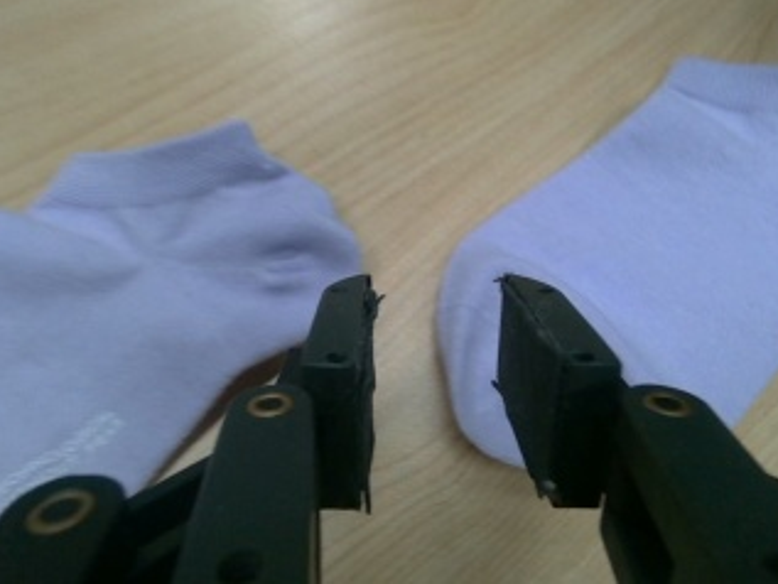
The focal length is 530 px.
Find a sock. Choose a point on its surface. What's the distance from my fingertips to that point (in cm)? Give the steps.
Where the fingertips would meet: at (428, 325), depth ≈ 11.4 cm
Sock: at (717, 222), depth ≈ 16.3 cm
Forward = object depth - fingertip depth = 16.3 - 11.4 = 4.9 cm
Right of the fingertips ≈ 9.4 cm
Down from the fingertips ≈ -2.8 cm
Distance = √(forward² + right² + down²) = √(4.9² + 9.4² + (-2.8)²) = 11.0 cm
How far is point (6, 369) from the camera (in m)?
0.133
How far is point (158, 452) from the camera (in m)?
0.126
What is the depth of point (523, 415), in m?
0.088
